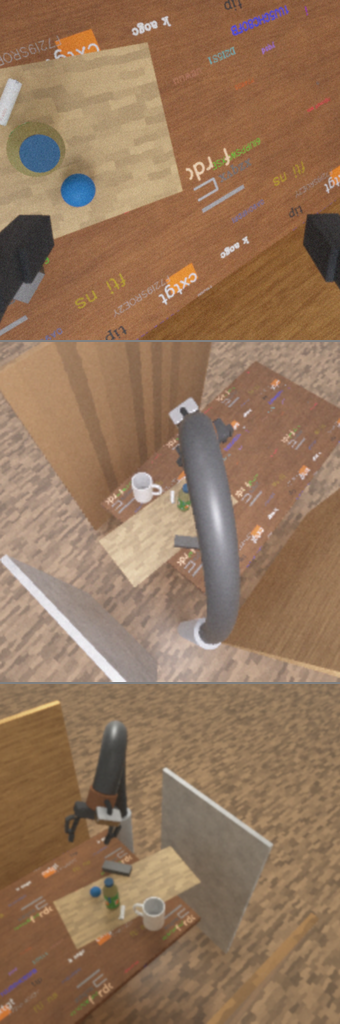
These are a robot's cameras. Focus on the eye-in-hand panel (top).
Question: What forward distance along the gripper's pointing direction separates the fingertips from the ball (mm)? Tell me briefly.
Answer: Still 250 mm.

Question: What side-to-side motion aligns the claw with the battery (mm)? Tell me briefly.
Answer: 183 mm left or so.

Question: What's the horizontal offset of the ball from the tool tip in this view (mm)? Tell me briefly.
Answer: Roughly 113 mm left for the ball.

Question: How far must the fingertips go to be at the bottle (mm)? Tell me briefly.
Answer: Approximately 190 mm.

